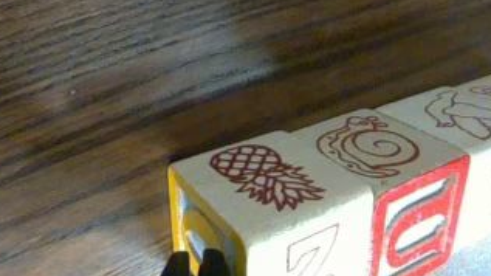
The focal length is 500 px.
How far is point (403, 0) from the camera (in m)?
0.129
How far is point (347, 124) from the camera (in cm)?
12.3
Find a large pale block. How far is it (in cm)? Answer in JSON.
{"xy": [405, 165], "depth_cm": 10.6}
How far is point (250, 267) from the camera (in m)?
0.086
